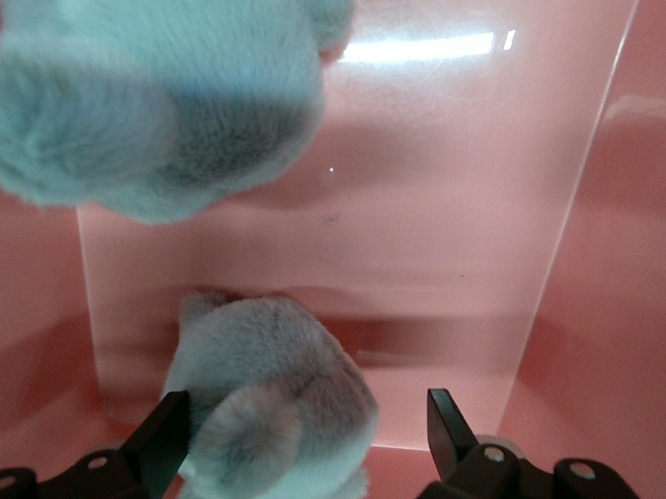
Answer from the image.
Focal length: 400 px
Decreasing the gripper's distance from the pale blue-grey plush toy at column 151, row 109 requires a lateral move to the left.
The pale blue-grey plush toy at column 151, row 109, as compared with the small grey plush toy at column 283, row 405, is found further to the left in the image.
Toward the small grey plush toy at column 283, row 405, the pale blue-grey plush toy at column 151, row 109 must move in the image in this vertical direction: down.
